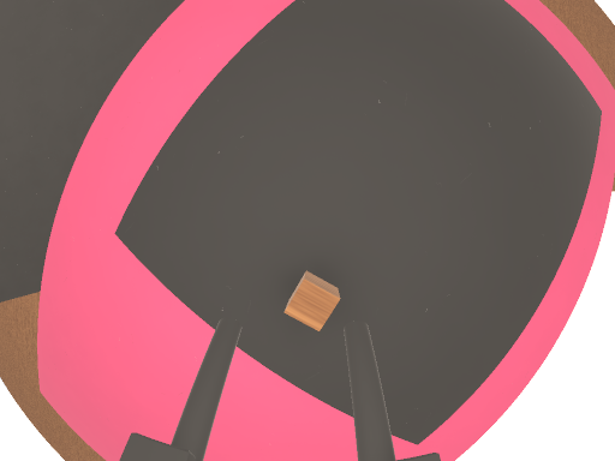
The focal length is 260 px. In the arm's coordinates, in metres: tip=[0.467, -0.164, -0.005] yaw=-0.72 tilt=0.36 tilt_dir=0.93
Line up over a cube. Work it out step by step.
Cube: at (312, 301)
Where the gripper would land: (297, 307)
Gap right in the image ≈ 0.009 m
Gap up in the image ≈ 0.004 m
Image right, in the arm's axes = (cos(yaw), sin(yaw)) = (cos(-0.72), sin(-0.72)) = (0.752, -0.659)
Image up, in the arm's axes = (-sin(yaw), cos(yaw)) = (0.659, 0.752)
Move = gap right × image right + gap up × image up = 0.009 × (0.752, -0.659) + 0.004 × (0.659, 0.752) = (0.009, -0.003) m
Target = tip + move = (0.467, -0.164) + (0.009, -0.003) = (0.476, -0.167) m
Length of the move = √(0.009² + (-0.003)²) = 0.009 m
Already lined up (within 0.02 m)? 0.009 < 0.02, so yes
